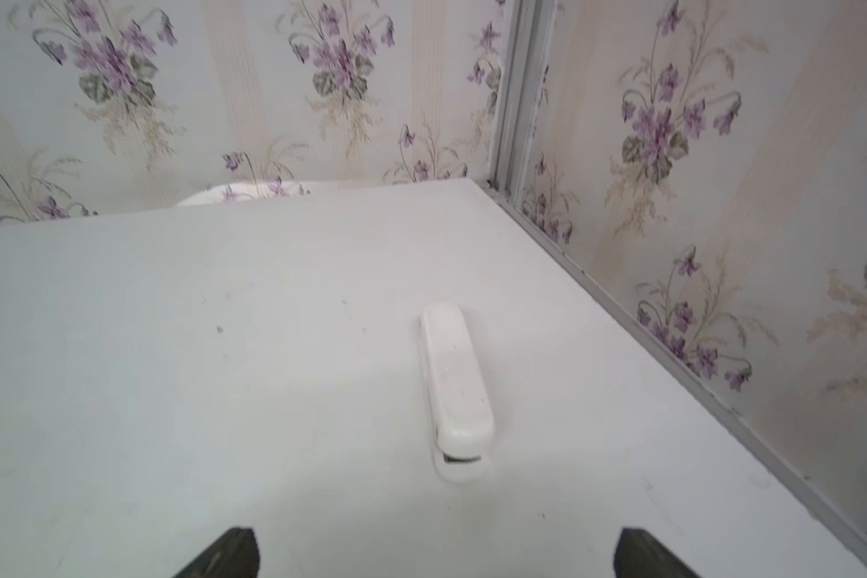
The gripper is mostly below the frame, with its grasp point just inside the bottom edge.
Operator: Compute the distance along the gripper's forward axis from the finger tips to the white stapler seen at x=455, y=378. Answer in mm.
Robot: 106
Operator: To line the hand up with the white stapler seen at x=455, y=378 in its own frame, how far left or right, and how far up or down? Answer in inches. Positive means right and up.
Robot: (+0.6, -0.8)
